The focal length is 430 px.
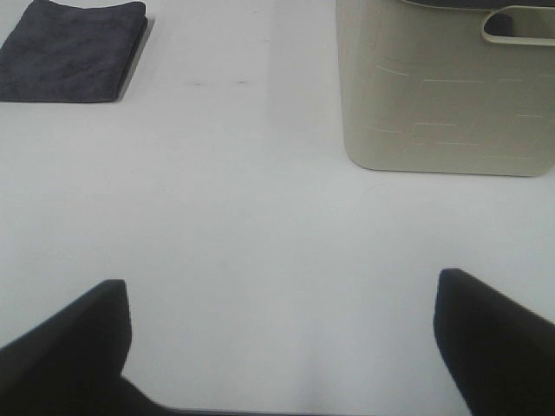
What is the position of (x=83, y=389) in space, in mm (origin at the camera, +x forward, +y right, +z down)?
(94, -41, 42)

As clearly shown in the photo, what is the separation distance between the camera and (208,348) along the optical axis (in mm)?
347

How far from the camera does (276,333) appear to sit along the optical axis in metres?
0.355

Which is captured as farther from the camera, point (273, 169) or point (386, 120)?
point (273, 169)

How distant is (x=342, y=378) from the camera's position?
337 millimetres

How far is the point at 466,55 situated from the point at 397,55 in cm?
4.8

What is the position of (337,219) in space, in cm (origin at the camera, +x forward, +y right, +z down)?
(41.7, 5.8, 2.6)

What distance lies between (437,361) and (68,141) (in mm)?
414

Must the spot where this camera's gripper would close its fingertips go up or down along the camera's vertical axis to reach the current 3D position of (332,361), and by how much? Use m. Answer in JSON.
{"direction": "down", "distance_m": 0.101}

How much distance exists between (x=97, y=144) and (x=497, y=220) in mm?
412

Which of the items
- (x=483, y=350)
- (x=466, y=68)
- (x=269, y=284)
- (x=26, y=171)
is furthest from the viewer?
(x=26, y=171)

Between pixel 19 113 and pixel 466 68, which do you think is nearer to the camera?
pixel 466 68

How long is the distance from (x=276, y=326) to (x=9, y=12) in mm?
561

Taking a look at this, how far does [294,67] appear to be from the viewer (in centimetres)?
54.3

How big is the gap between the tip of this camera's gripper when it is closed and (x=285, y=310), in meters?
0.255

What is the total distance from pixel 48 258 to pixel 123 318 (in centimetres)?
31.9

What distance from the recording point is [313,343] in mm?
350

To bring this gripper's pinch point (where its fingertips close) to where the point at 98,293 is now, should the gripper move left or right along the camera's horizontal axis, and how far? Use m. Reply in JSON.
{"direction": "left", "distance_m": 0.043}

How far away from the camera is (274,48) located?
562mm

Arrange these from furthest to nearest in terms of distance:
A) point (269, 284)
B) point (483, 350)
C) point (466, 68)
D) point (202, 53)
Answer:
point (202, 53), point (269, 284), point (466, 68), point (483, 350)

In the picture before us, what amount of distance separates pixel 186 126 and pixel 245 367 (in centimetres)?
26.5

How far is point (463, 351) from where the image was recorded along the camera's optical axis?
0.347 ft

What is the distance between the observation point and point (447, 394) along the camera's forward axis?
0.332m

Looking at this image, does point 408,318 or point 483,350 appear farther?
point 408,318

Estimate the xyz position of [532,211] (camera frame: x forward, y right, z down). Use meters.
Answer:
(0.427, 0.249, 0.017)

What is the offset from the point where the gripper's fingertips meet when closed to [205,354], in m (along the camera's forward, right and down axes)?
(0.224, -0.058, 0.096)

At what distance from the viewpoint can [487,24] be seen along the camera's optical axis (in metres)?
0.311
